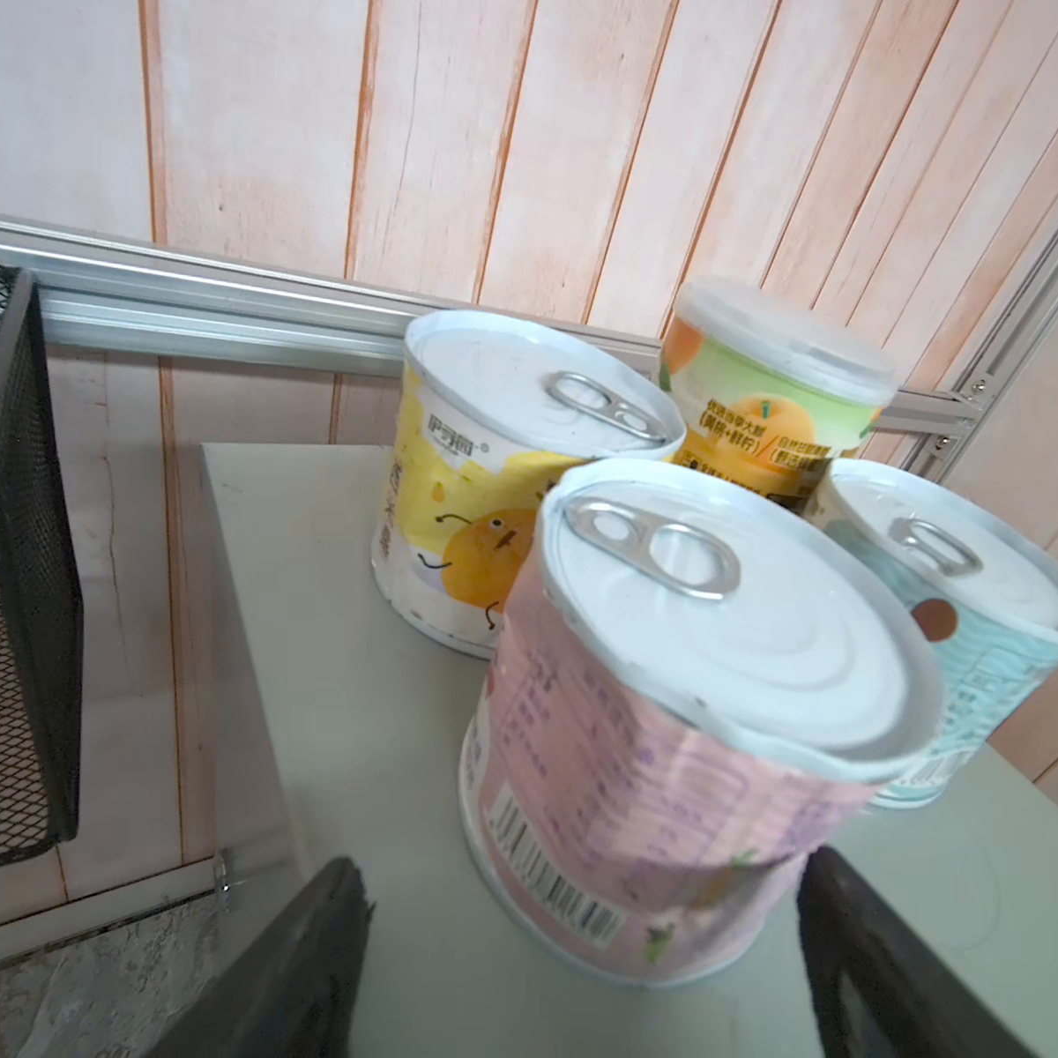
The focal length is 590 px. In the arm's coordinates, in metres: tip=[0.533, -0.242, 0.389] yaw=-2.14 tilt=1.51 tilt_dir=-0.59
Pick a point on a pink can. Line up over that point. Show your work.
Pink can: at (712, 692)
Where the gripper would land: (576, 889)
Gap right in the image ≈ 0.009 m
Gap up in the image ≈ 0.007 m
Image right, in the arm's axes = (cos(yaw), sin(yaw)) = (cos(-2.14), sin(-2.14)) = (-0.539, -0.842)
Image up, in the arm's axes = (-sin(yaw), cos(yaw)) = (0.842, -0.539)
Move = gap right · image right + gap up · image up = 0.009 · (-0.539, -0.842) + 0.007 · (0.842, -0.539) = (0.001, -0.011) m
Target = tip + move = (0.533, -0.242) + (0.001, -0.011) = (0.534, -0.253) m
Length of the move = √(0.001² + (-0.011)²) = 0.011 m
Already lined up (within 0.02 m)? 0.011 < 0.02, so yes
